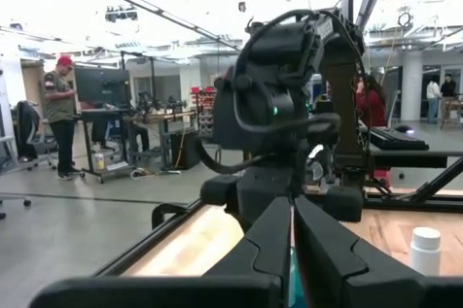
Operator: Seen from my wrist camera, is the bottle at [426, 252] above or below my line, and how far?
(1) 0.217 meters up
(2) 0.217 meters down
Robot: (2) 0.217 meters down
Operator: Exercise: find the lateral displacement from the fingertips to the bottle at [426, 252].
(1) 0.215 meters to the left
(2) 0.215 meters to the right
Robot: (2) 0.215 meters to the right
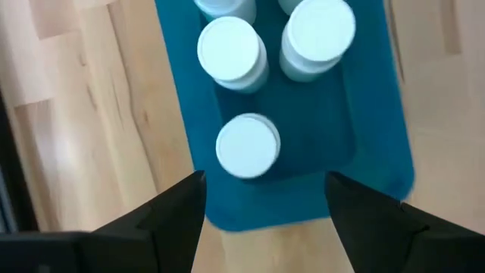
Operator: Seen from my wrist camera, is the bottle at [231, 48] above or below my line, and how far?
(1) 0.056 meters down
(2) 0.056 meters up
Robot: (2) 0.056 meters up
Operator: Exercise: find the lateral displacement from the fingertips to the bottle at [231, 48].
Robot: 0.018 meters to the left.
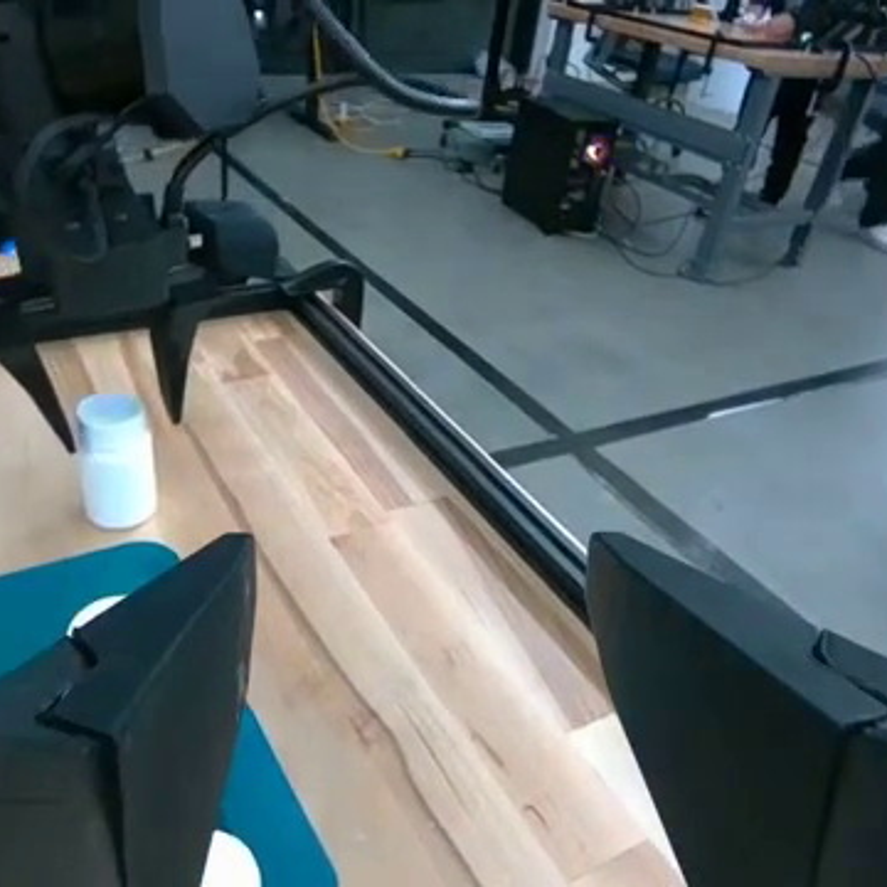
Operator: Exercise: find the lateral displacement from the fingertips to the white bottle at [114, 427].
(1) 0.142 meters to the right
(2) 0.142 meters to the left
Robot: (2) 0.142 meters to the left
